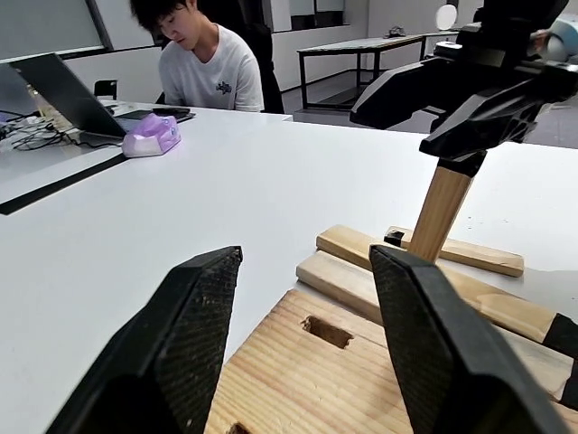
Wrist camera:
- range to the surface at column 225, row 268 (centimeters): 8.6
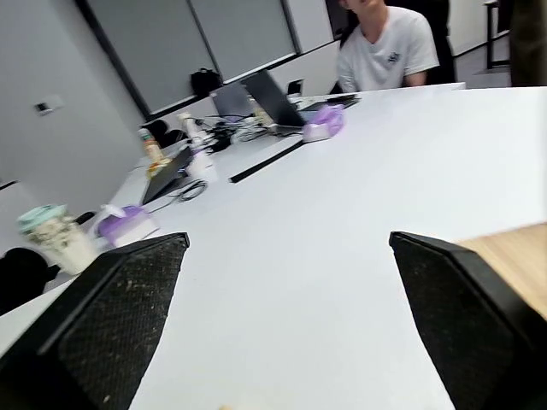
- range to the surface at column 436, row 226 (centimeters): 30.6
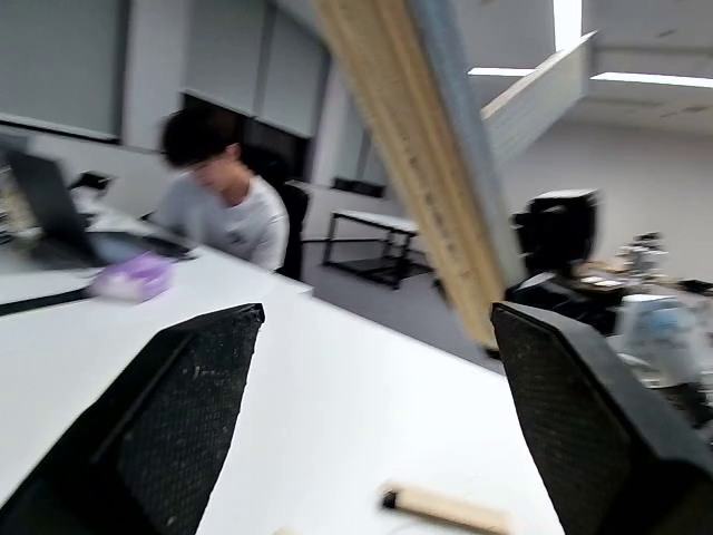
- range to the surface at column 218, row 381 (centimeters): 7.6
